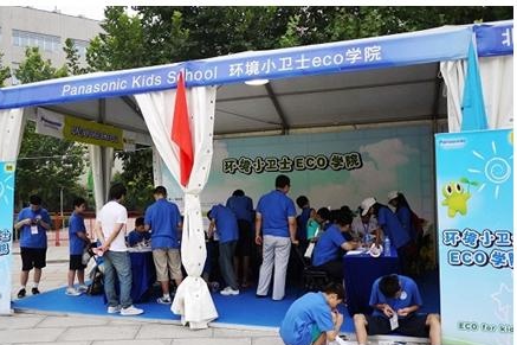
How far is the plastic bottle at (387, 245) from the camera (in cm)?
536.7
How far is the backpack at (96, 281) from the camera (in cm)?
670.3
